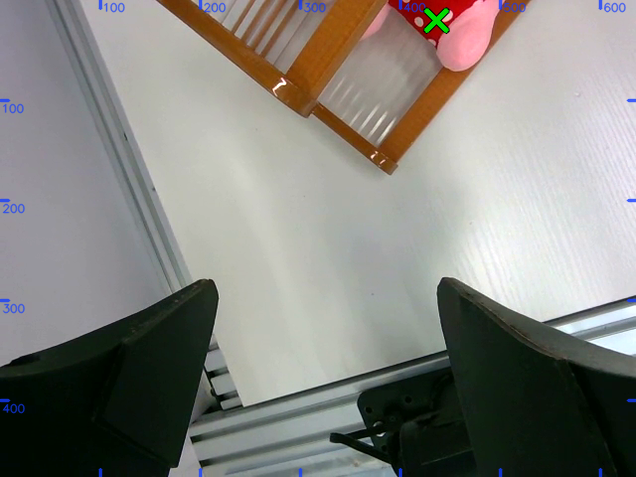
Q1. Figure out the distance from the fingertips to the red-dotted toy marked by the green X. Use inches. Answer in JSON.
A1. {"estimate_in": 8.8}

